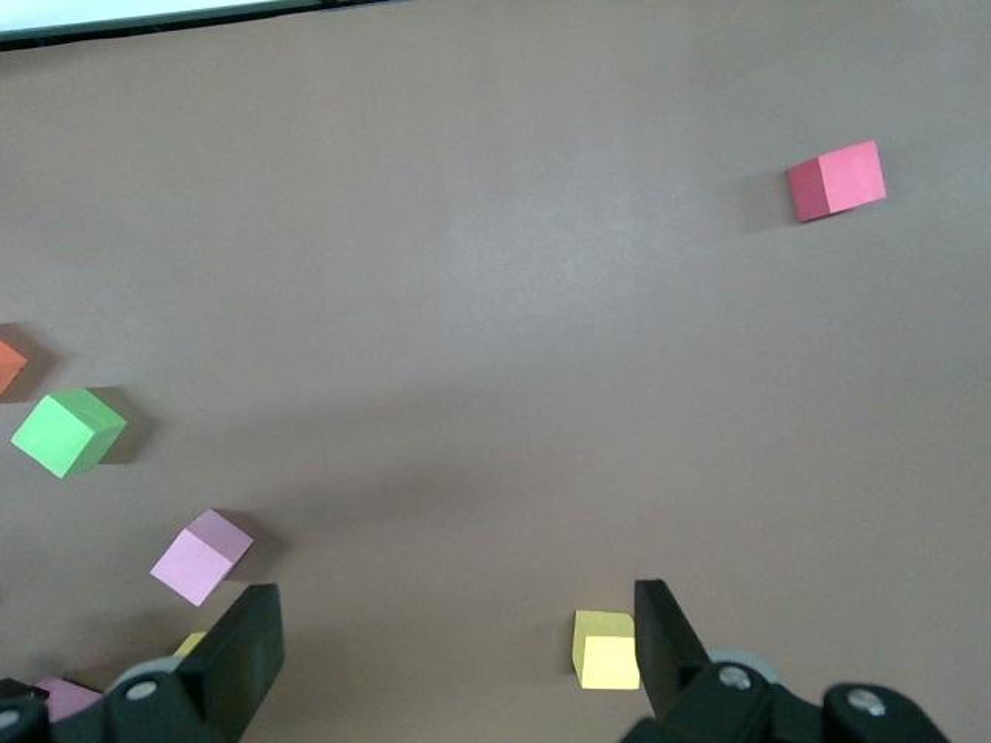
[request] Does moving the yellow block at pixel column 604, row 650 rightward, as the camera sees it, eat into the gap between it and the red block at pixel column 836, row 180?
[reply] yes
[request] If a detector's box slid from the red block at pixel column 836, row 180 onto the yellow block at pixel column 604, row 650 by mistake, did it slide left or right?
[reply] left
